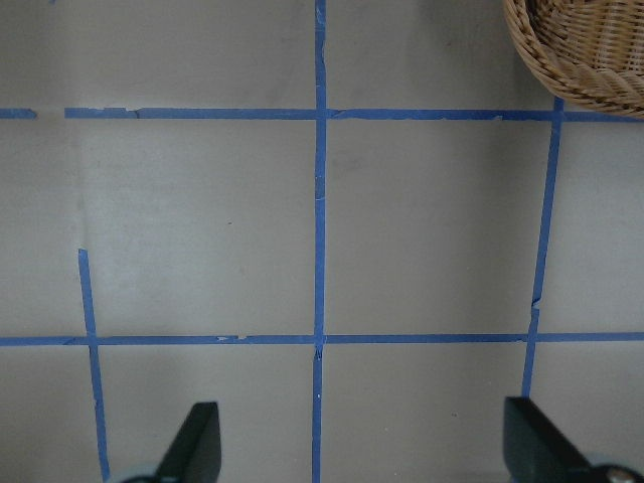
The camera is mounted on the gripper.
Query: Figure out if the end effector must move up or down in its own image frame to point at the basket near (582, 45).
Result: Up.
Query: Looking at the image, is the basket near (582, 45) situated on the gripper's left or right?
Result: Right.
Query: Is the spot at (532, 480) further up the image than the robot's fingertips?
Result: No.
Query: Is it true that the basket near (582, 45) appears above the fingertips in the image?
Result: Yes.
